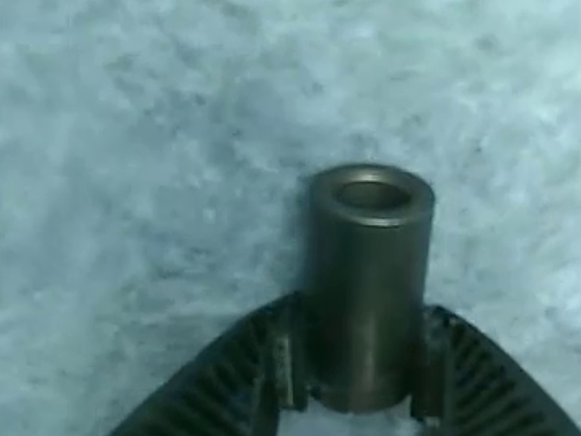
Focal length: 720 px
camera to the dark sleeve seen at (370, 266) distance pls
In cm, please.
9.8 centimeters.
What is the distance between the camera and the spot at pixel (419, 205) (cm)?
9.6 centimeters.
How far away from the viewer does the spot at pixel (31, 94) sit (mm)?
110 millimeters.
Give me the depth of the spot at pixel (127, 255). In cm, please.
12.0 centimeters.
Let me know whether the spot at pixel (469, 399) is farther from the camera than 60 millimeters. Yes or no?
Yes.
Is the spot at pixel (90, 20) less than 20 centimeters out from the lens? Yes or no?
Yes.
